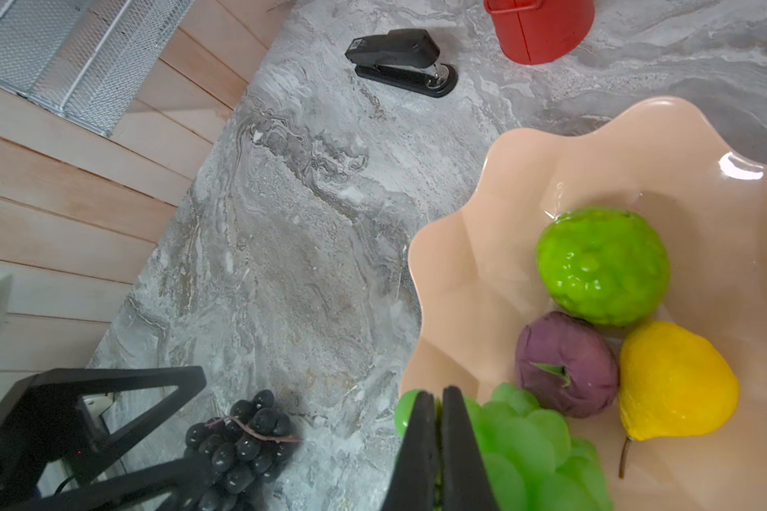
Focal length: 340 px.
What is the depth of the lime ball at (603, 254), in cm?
17.9
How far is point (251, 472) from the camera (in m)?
0.279
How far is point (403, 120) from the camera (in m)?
0.386
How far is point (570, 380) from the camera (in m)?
0.186
